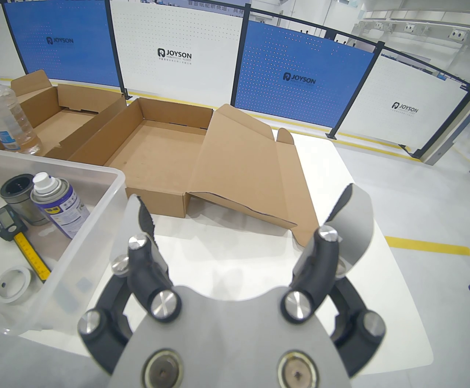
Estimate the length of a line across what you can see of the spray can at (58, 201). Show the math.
Real size ~ 4.5 cm
Opposite edges: (46, 214), (72, 188)
Size in pixels = sqrt((72 - 46)**2 + (214 - 188)**2) = 37 px
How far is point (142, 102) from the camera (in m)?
0.478
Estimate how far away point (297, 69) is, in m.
1.981
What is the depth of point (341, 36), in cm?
199.9
